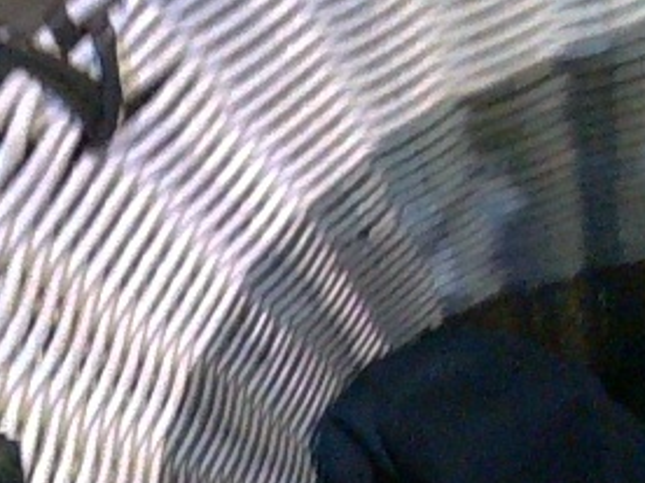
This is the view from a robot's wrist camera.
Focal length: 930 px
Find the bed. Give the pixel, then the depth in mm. No bed in view, so I can't say.
Point to a woven basket, then give the depth in mm. (286,208), 305 millimeters
